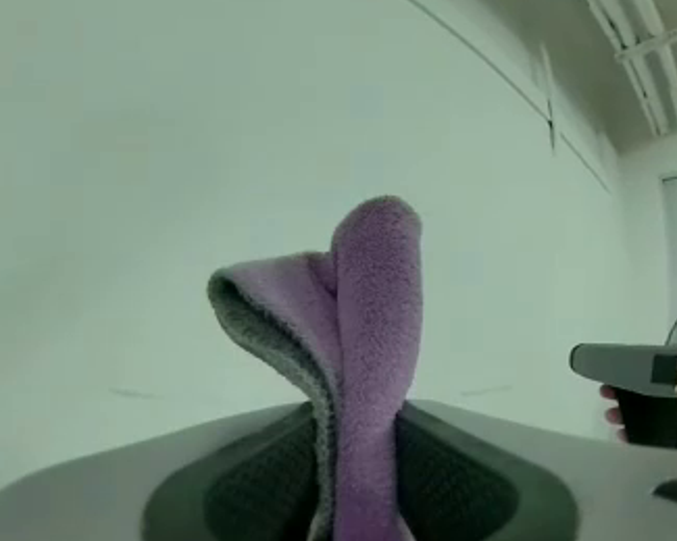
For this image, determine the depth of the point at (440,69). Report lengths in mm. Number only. 771
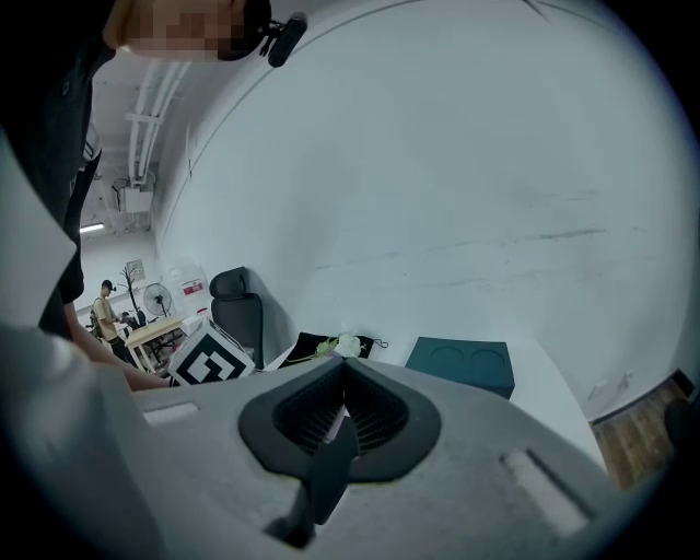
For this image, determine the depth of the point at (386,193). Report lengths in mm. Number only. 443
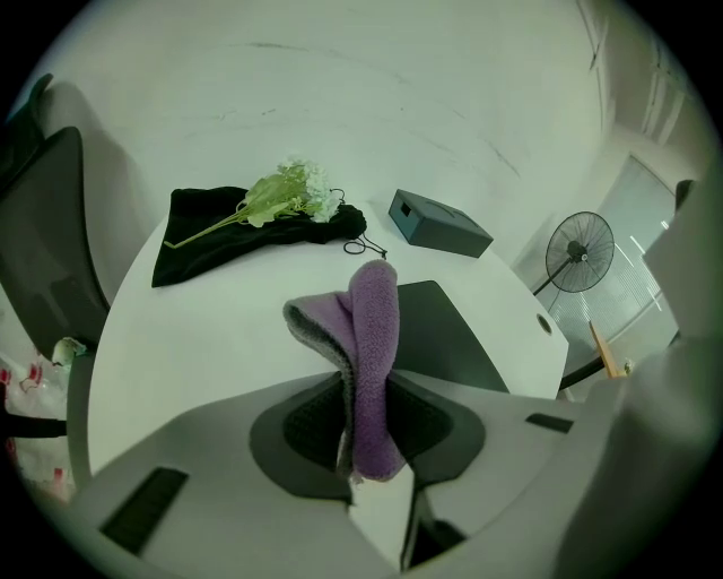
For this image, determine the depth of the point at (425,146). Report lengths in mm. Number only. 359
